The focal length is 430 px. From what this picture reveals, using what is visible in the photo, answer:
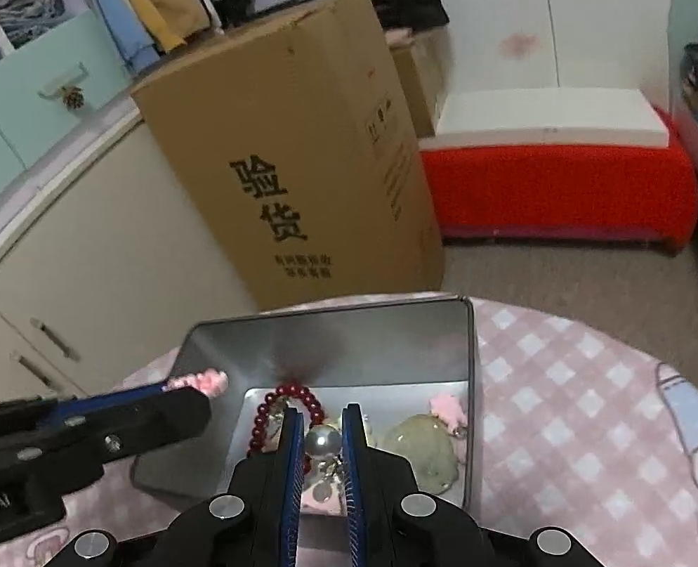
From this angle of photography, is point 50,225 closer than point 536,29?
Yes

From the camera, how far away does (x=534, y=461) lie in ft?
0.590

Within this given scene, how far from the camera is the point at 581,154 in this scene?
3.093ft

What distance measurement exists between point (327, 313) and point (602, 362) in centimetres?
14.8

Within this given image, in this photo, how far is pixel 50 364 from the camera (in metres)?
0.657

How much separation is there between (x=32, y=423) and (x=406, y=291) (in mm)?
896

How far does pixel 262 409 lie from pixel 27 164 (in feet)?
2.645

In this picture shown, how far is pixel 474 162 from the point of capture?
1.068 meters

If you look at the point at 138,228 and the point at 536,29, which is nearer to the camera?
the point at 138,228

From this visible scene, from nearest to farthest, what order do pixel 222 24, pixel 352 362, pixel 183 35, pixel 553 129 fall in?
pixel 352 362, pixel 183 35, pixel 553 129, pixel 222 24

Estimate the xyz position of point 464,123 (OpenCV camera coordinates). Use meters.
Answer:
(0.319, -0.441, 1.109)

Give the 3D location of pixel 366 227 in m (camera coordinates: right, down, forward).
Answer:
(0.035, -0.112, 0.873)

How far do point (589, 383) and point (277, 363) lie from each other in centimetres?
17.0

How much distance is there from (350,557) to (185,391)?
4.45 inches

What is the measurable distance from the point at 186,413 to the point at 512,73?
1.384m

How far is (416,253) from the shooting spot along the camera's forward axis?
40.91 inches

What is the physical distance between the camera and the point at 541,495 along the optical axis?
0.167 meters

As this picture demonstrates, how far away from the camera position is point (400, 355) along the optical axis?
212mm

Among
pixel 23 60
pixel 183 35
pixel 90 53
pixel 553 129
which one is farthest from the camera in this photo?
pixel 553 129

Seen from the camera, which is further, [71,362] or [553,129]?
[553,129]

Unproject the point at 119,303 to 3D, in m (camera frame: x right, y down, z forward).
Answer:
(-0.472, 0.035, 0.806)

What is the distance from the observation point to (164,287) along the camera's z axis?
92.4 cm

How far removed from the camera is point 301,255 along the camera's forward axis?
99.0 cm
